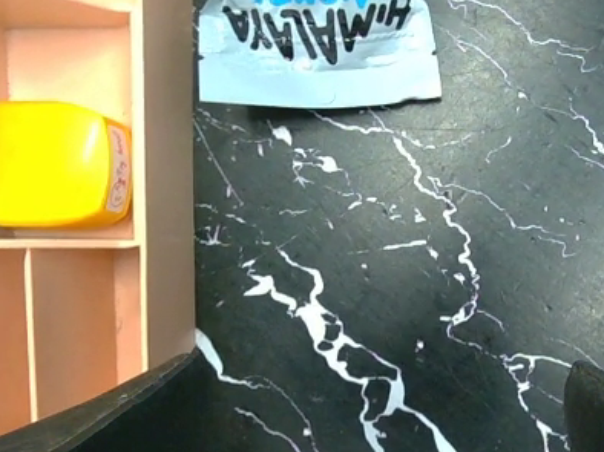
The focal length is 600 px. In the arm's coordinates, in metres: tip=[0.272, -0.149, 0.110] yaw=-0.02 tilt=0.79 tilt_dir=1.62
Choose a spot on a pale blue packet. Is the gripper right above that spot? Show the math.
Pale blue packet: at (318, 22)
Going straight down, the gripper lands at: (403, 323)
Error right in the image ~ -0.031 m
Error up in the image ~ 0.113 m
Image right, in the arm's axes = (cos(yaw), sin(yaw)) = (cos(-0.02), sin(-0.02)) = (1.000, -0.020)
Image up, in the arm's axes = (-sin(yaw), cos(yaw)) = (0.020, 1.000)
Move = error right * image right + error up * image up = -0.031 * (1.000, -0.020) + 0.113 * (0.020, 1.000) = (-0.029, 0.114) m
New position = tip + move = (0.272, -0.149) + (-0.029, 0.114) = (0.243, -0.035) m
Length of the move = sqrt((-0.029)**2 + 0.114**2) = 0.118 m
Lined up (within 0.02 m)? 0.118 >= 0.02, so no
